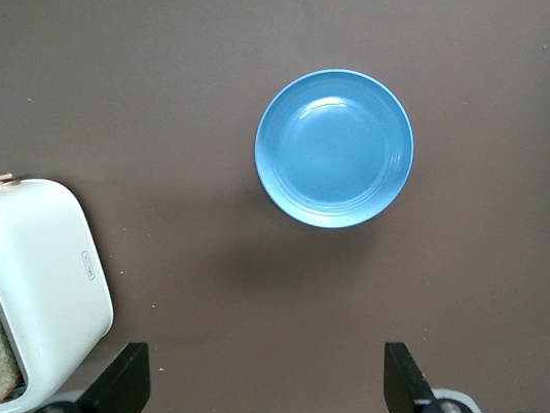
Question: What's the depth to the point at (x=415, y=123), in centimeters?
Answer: approximately 50.9 centimeters

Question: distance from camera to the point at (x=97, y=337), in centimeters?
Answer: approximately 51.8 centimeters

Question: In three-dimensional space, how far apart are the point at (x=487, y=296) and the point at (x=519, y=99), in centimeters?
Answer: approximately 28.0 centimeters

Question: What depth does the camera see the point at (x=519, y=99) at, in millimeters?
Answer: approximately 501 millimeters

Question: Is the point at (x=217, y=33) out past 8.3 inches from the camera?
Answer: yes

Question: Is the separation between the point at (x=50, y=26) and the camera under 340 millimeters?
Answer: no

